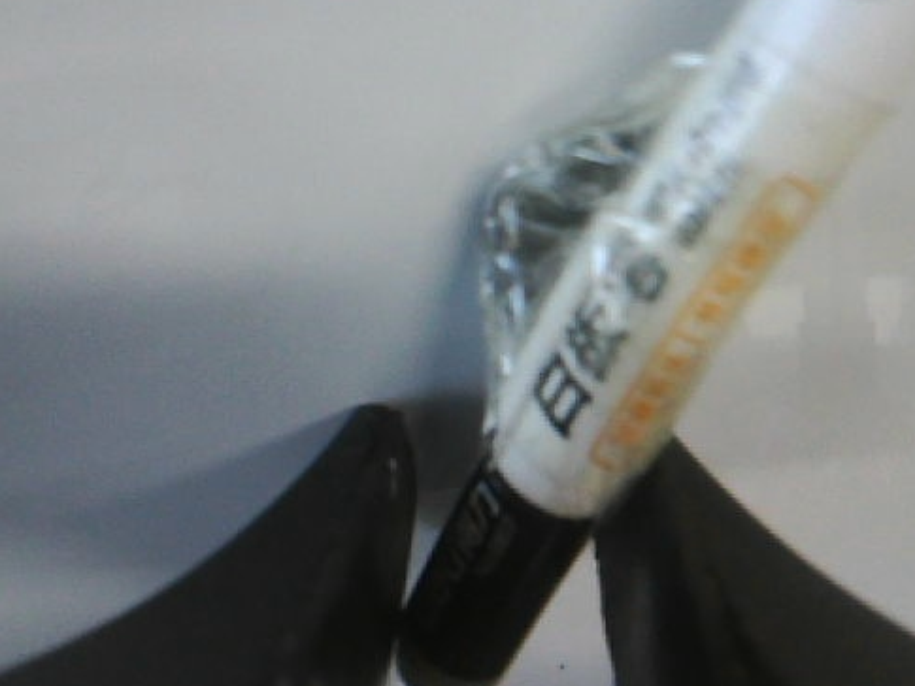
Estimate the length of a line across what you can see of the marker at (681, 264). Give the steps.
True span ≈ 1.7 cm
Opposite edges: (604, 208), (740, 306)
Span in the image = sqrt((740 - 604)^2 + (306 - 208)^2) = 168 px
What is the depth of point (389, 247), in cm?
11.0
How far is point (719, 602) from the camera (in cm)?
7.4
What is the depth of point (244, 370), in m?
0.117
